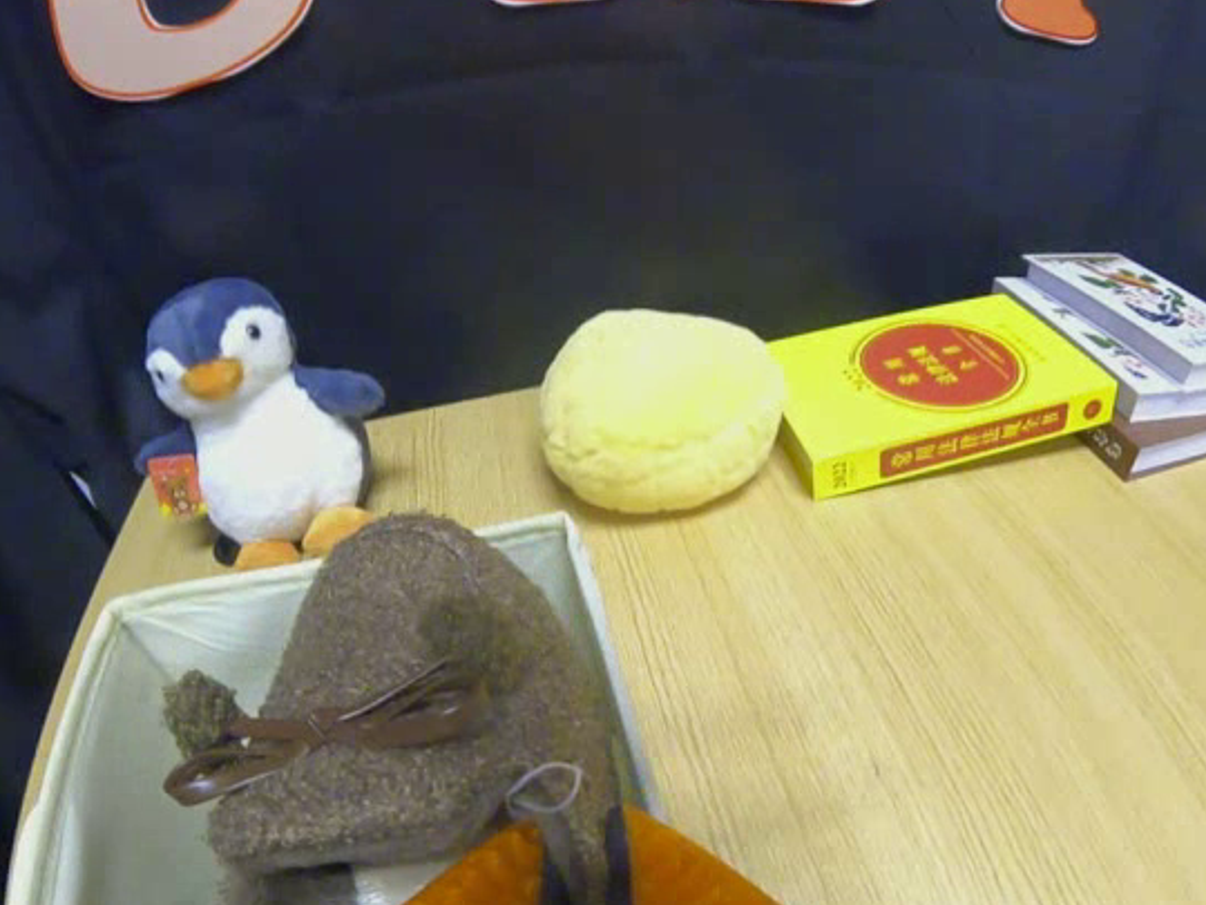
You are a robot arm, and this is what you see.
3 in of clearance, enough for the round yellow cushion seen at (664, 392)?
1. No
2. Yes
1. No
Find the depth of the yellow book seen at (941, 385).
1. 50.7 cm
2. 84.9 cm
1. 50.7 cm
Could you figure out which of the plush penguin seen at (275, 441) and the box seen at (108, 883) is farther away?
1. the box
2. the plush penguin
2. the plush penguin
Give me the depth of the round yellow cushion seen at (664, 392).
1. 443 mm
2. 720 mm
1. 443 mm
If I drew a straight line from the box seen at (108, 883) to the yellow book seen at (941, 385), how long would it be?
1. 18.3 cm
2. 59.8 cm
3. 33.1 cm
2. 59.8 cm
